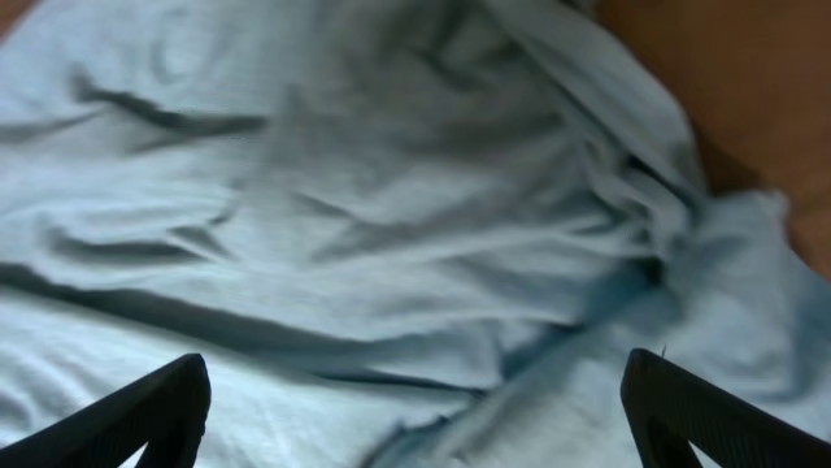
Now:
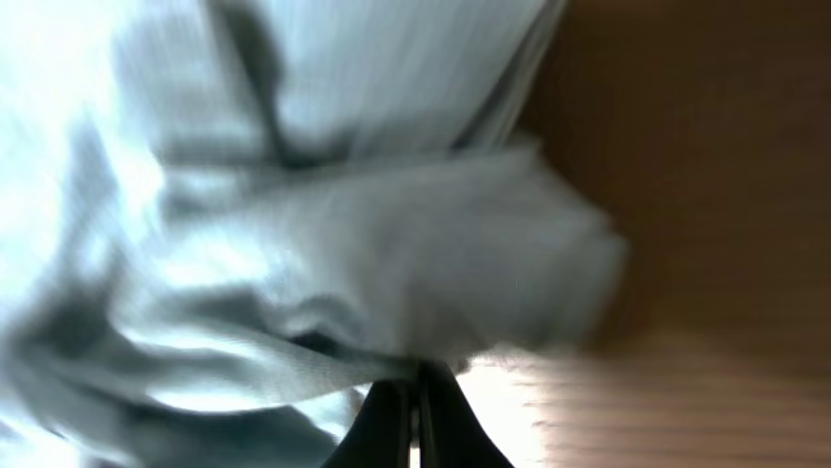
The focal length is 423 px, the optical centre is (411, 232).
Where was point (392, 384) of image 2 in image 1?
on the gripper
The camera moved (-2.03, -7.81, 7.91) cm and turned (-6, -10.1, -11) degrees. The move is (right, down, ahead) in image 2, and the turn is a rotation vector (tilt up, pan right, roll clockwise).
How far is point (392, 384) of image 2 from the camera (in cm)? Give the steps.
Same point in image 1: it moves with the camera, so can't triangulate
Depth by eye ≈ 7.6 cm
